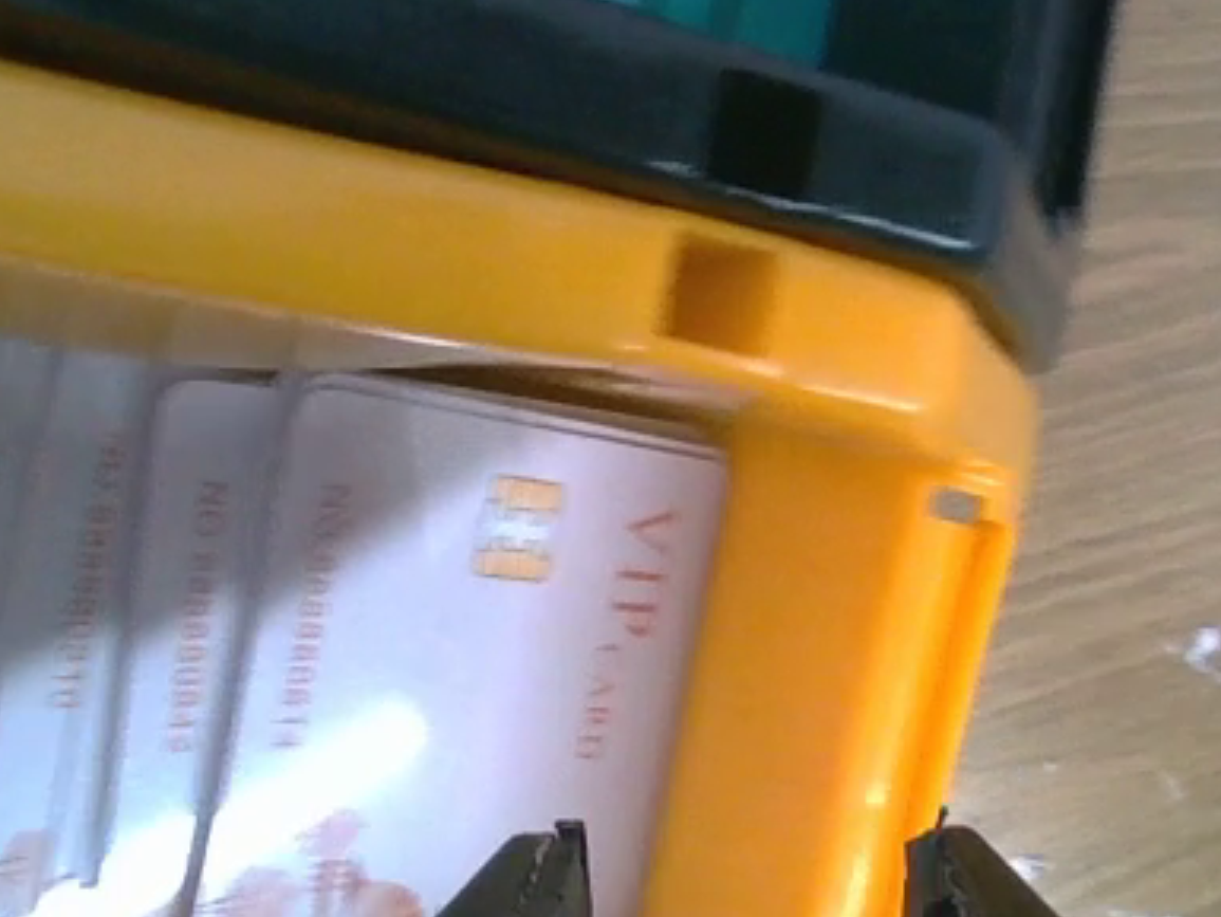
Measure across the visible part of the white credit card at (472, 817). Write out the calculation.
Physical size ~ 4.5 cm
Opposite edges: (231, 770), (645, 851)
Size in the image = sqrt((645 - 231)**2 + (851 - 770)**2) = 422 px
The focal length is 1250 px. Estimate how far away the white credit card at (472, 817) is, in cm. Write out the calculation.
Distance = focal length * physical size / size in the image = 1250 * 4.5 / 422 = 13.3 cm
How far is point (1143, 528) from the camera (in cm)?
18.6
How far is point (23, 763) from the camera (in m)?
0.12
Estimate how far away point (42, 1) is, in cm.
6.0
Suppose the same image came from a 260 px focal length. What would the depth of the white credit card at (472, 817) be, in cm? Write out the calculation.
Distance = focal length * physical size / size in the image = 260 * 4.5 / 422 = 2.8 cm
